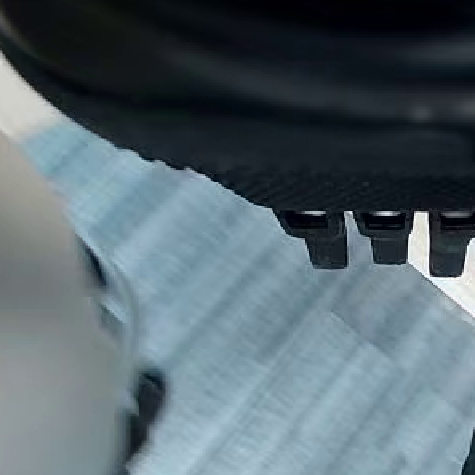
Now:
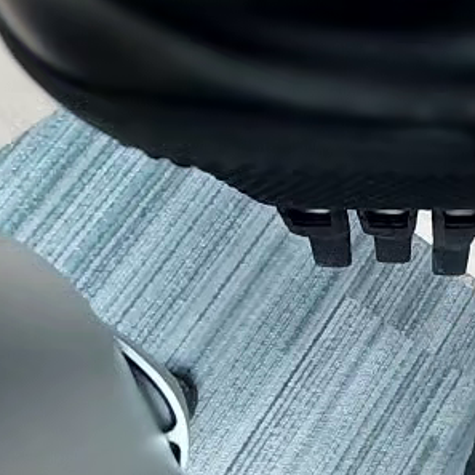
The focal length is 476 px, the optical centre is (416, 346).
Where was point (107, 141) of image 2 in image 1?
[104, 146]
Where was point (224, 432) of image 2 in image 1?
[191, 437]
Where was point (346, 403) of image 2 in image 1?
[318, 417]
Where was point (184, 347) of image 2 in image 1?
[160, 350]
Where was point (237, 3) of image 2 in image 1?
on the gripper
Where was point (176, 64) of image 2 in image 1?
on the gripper
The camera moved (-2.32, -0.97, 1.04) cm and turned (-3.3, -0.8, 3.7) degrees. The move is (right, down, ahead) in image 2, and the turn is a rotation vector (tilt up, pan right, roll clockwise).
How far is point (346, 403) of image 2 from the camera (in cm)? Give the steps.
Match in image 1: (318, 417)
Lens distortion: small
With the camera's turn undone = (318, 417) rotated by (3.3, 0.8, -3.7) degrees = (329, 395)
Shift in x = 329 - 346 = -17 px
Pixels from centre = 329 - 416 = -87 px
Depth = (focal length * move right - pixels from centre * move ahead) / shift = (476 * (-2.32) - (-87) * 1.04) / (-17) = (-1104.32 - (-90.48)) / (-17) = -1013.84 / (-17) = 59.6 cm
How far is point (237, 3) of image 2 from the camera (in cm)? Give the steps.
Match in image 1: it moves with the camera, so can't triangulate
Depth ≈ 3.9 cm
